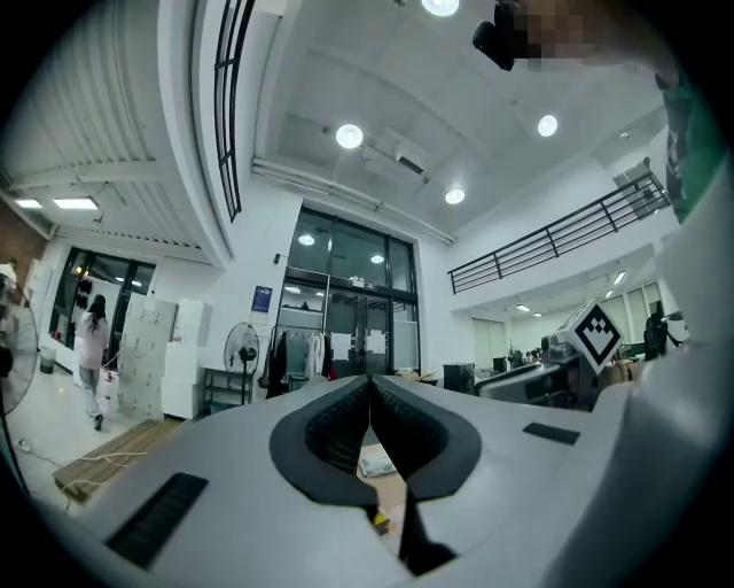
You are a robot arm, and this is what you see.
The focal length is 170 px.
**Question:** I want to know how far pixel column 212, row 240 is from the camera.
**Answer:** 188.9 centimeters

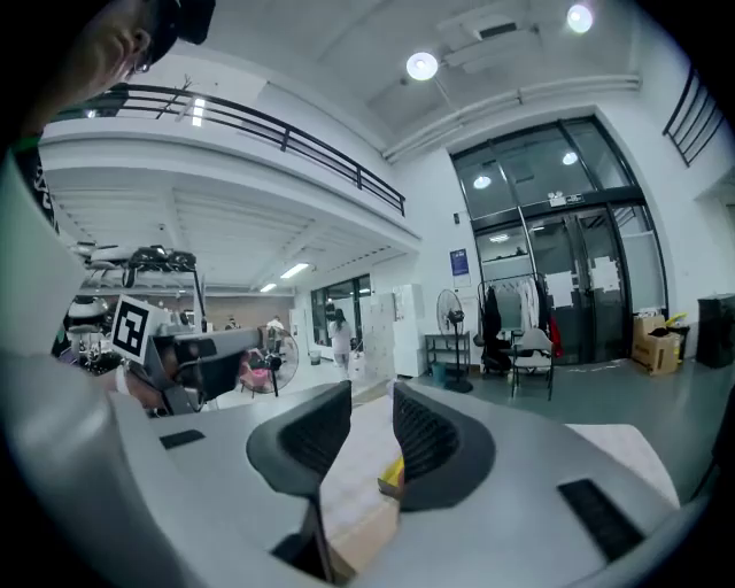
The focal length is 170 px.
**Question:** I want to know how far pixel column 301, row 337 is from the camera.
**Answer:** 579.6 centimeters

